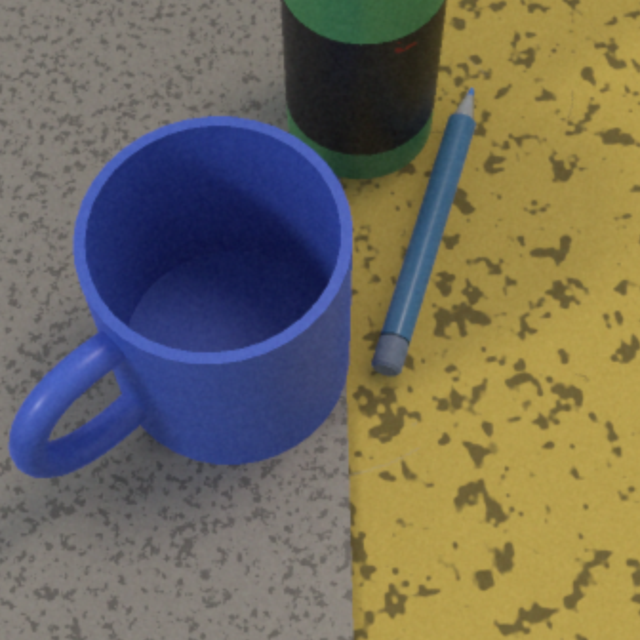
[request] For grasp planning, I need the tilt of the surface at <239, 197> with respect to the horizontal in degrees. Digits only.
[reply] 90
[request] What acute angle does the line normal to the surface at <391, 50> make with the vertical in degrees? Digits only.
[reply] 90
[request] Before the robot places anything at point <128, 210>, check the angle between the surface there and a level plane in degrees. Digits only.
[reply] 90
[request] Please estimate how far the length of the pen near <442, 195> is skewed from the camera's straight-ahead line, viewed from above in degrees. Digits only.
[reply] 18
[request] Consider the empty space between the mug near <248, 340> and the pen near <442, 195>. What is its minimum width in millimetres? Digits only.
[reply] 6
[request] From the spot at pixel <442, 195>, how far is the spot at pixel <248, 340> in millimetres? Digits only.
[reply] 77
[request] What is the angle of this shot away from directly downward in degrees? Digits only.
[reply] 24
